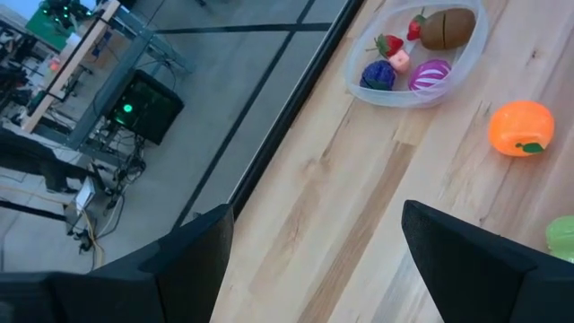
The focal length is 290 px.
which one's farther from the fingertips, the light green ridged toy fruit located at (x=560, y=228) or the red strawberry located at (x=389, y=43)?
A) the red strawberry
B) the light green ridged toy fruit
A
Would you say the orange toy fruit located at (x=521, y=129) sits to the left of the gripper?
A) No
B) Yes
A
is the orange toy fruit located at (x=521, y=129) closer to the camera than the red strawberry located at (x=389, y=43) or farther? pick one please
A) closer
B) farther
A
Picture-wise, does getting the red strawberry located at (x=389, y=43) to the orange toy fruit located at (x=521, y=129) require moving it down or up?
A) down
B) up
A
